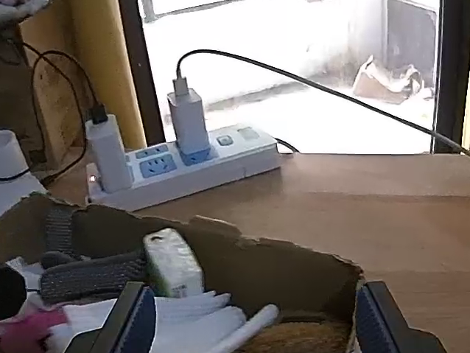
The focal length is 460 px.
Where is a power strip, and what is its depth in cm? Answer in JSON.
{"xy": [238, 152], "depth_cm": 44.0}
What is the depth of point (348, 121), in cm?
201.4
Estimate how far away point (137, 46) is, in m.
0.747
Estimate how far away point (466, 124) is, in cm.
94.4
